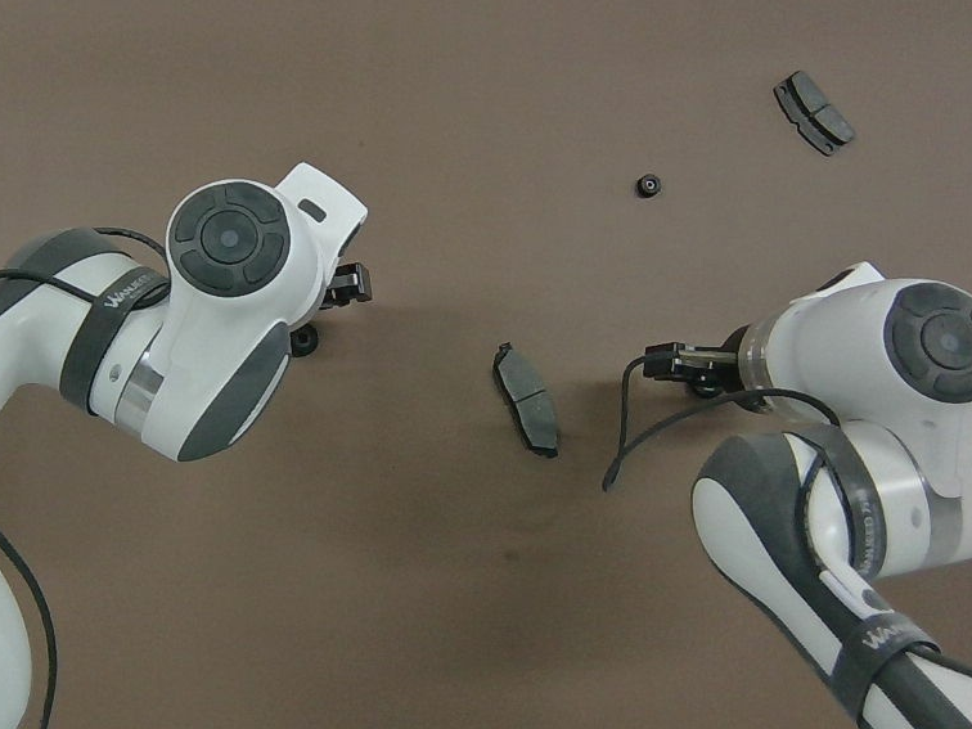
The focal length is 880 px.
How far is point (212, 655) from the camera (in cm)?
83.0
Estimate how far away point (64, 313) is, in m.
0.53
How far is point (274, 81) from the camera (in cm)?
91.2
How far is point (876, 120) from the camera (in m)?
0.91
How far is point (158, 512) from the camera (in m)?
0.85
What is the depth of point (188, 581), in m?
0.85
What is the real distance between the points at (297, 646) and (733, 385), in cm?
46.0
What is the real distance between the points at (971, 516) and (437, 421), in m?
0.45
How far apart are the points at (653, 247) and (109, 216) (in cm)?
55.2
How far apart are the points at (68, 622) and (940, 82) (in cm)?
103.6
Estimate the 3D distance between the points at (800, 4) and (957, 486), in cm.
60.5
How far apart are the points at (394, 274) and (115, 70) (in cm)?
35.9
